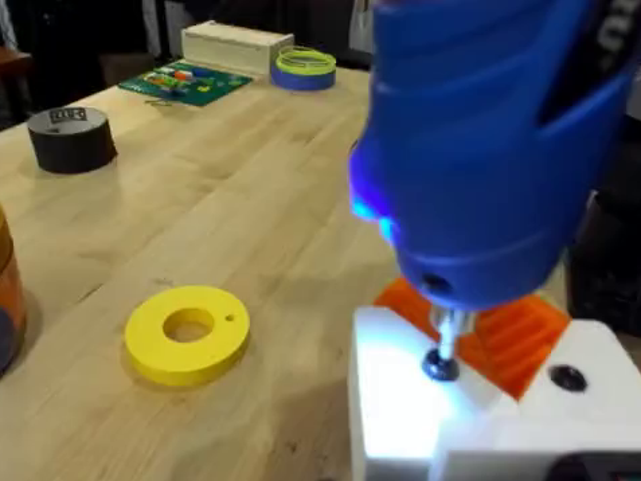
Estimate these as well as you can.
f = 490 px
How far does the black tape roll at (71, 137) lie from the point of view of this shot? Roughly 22 in.
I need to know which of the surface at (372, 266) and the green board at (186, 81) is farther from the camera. The green board at (186, 81).
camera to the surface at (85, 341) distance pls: Roughly 15 in.
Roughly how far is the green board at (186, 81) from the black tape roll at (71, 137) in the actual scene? Roughly 14 in.
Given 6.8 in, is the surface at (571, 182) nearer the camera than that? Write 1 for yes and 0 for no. 1
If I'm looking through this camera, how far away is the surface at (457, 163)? Roughly 4 in.
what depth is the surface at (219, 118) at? Roughly 29 in.
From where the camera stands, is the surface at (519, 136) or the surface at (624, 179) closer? The surface at (519, 136).
